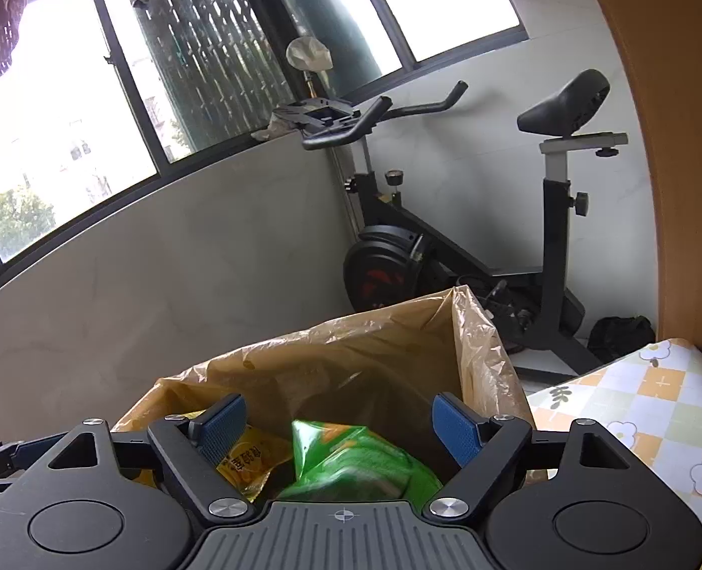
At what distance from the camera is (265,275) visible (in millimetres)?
1307

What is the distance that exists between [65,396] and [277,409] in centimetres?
99.7

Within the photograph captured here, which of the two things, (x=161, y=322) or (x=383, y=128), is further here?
(x=383, y=128)

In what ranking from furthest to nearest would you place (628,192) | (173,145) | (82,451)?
(173,145) > (628,192) > (82,451)

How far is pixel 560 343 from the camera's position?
0.901 metres

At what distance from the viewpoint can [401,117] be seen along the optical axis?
114.1cm

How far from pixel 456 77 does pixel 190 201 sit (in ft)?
3.027

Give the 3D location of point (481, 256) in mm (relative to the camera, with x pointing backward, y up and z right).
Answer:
(-1292, 106, 464)

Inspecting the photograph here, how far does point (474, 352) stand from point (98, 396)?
1.150m

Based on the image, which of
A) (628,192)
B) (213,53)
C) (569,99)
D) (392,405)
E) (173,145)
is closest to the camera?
(392,405)

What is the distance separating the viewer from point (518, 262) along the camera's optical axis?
1.189 m

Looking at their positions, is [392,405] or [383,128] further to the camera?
[383,128]

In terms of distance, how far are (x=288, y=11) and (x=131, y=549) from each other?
194.1 centimetres

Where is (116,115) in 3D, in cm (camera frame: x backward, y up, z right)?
(-108.7, 64.2, -84.5)

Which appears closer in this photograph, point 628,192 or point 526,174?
point 628,192

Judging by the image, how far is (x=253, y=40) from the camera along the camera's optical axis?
150.5cm

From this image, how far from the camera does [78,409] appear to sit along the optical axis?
878 millimetres

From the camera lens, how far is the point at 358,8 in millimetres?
1209

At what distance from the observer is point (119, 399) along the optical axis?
0.962 m

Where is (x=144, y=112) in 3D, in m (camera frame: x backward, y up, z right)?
(-1.140, 0.653, -0.752)

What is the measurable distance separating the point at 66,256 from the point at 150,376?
1.497ft

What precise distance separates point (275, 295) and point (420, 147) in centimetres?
73.1

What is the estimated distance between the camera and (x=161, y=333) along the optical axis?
106.3cm
